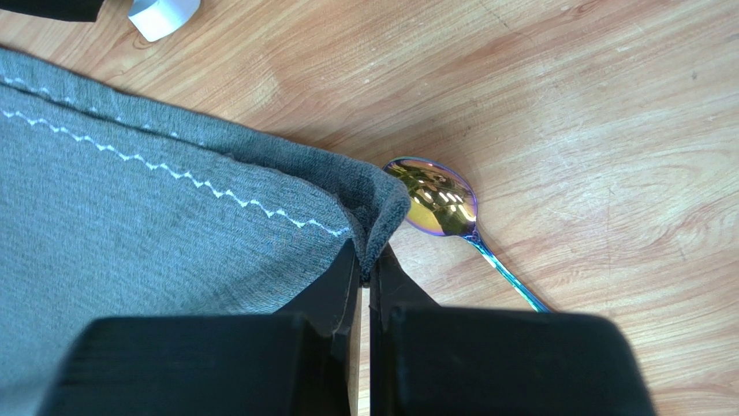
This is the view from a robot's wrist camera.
Can you tell me which is farther away, the spot at (x=101, y=56) or the spot at (x=708, y=130)?
[A] the spot at (x=101, y=56)
[B] the spot at (x=708, y=130)
=> A
how far away is the spoon near (x=431, y=197) from the camera in this shot
[A] 17.2 cm
[B] 31.3 cm
[C] 103.0 cm
[D] 56.8 cm
=> A
How far off is the spot at (x=380, y=150) from whoever took this picture?
[A] 19.5 cm
[B] 10.8 cm
=> A
which is nearer, the spot at (x=242, y=281) or the spot at (x=578, y=156)
[A] the spot at (x=578, y=156)
[B] the spot at (x=242, y=281)
=> A
Distance from camera to the spot at (x=317, y=19): does it exceed 40 cm?
[A] No
[B] Yes
=> A
